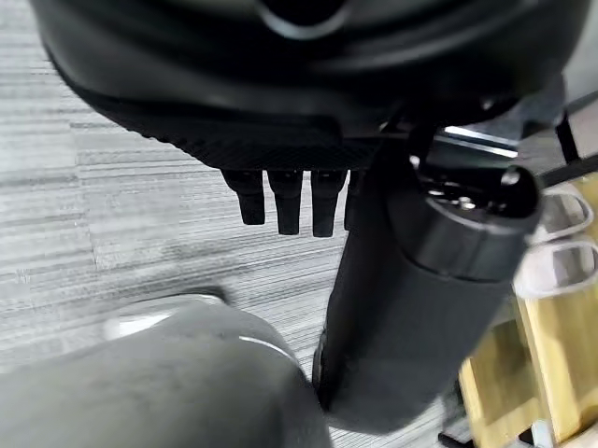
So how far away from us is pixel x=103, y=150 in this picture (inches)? 18.7 inches
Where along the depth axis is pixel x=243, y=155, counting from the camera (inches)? 2.8 inches
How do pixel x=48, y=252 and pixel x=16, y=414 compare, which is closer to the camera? pixel x=16, y=414
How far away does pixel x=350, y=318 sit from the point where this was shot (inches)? 2.4 inches
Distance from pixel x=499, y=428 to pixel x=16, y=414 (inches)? 33.8 inches
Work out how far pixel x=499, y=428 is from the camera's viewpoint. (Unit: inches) 25.4 inches
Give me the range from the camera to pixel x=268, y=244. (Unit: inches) 22.4 inches
